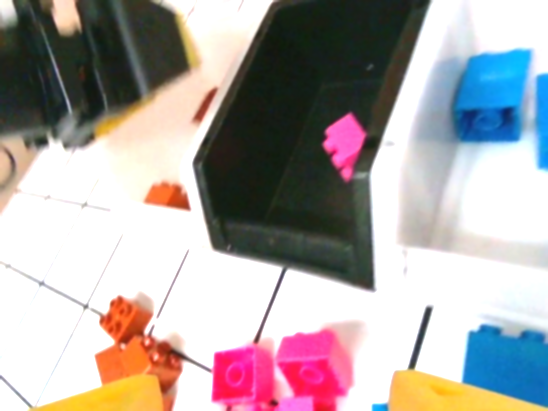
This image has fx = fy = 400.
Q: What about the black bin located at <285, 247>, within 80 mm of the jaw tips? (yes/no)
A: No.
